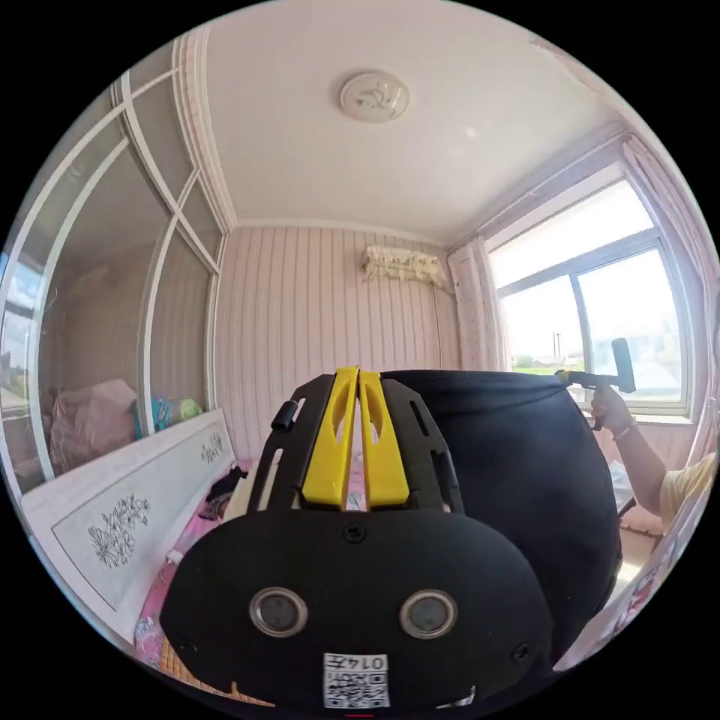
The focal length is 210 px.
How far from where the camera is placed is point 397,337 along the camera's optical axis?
226.0 cm

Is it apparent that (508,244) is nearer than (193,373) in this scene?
No

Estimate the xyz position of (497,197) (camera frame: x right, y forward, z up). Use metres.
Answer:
(1.465, 1.575, 1.840)

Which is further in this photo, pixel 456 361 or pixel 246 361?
pixel 456 361

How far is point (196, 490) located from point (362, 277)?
237.0 centimetres

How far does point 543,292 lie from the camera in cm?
172.7

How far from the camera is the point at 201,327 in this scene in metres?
1.65

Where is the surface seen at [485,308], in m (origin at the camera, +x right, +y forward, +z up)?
(1.400, 2.137, 0.659)

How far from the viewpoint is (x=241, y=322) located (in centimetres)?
179.2

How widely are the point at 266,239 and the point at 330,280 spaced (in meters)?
0.87

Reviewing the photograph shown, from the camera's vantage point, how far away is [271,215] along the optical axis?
1814 mm

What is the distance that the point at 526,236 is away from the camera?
1.75m

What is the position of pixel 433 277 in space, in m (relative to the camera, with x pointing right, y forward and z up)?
(0.825, 2.277, 1.045)

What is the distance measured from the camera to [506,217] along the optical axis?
1.75m

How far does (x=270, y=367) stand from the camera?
186.1 cm

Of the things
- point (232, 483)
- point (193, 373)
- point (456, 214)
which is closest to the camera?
point (232, 483)

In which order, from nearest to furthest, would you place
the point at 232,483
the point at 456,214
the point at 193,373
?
the point at 232,483, the point at 193,373, the point at 456,214

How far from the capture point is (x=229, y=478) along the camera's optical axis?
1202mm

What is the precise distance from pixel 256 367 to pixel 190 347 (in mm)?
699

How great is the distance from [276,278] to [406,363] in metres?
1.64

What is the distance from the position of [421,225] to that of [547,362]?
2.15 metres

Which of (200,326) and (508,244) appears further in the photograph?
(508,244)

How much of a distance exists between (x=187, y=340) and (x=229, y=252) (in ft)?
3.33
